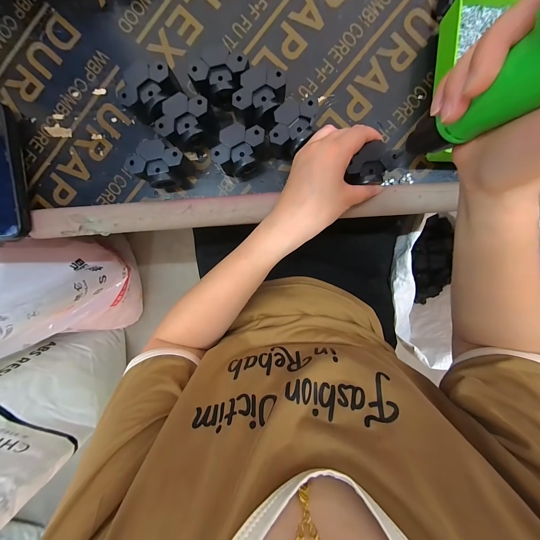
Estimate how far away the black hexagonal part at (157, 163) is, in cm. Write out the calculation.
Opposite edges: (125, 163), (181, 163)
True size ≈ 6.1 cm
Apparent size = 181 - 125 = 56 px
Focal length ≈ 240 px
Depth = focal length * true size / apparent size = 240 * 6.1 / 56 = 26.1 cm
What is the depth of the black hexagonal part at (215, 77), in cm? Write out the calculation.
Opposite edges: (239, 54), (213, 105)
True size ≈ 6.0 cm
Apparent size = sqrt((239 - 213)^2 + (105 - 54)^2) = 57 px
Depth = focal length * true size / apparent size = 240 * 6.0 / 57 = 25.3 cm
